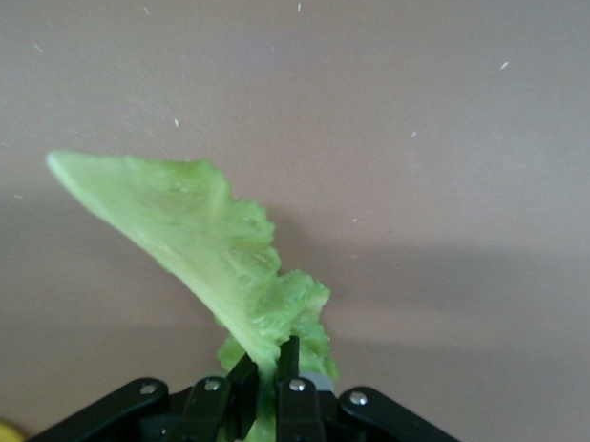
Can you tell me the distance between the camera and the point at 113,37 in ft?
0.56

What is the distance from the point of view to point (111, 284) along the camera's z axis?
0.18m

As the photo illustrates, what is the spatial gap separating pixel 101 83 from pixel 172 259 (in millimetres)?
104

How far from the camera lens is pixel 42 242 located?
17.7 centimetres

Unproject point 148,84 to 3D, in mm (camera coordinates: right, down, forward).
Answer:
(-68, -64, 173)

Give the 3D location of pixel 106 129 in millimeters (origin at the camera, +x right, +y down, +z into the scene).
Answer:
(-88, -43, 174)

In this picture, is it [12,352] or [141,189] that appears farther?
[12,352]

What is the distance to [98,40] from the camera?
0.558 feet

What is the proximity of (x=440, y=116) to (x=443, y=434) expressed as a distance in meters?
0.14

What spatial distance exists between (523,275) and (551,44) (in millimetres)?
116

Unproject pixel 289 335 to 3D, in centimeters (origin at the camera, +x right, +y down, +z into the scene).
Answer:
(-0.2, 4.8, 15.4)

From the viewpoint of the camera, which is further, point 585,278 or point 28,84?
point 585,278

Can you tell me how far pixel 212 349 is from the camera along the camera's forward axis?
185mm

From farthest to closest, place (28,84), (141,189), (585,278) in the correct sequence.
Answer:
1. (585,278)
2. (28,84)
3. (141,189)

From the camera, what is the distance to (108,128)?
17.4 cm

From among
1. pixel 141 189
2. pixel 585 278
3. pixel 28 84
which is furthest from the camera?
pixel 585 278

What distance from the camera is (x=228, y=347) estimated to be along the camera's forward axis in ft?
0.52

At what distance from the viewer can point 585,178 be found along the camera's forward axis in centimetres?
18.7

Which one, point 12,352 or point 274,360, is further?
point 12,352

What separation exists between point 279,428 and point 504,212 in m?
0.16

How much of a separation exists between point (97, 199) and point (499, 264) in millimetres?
185

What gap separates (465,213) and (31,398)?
237mm

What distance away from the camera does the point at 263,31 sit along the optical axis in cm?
17.3
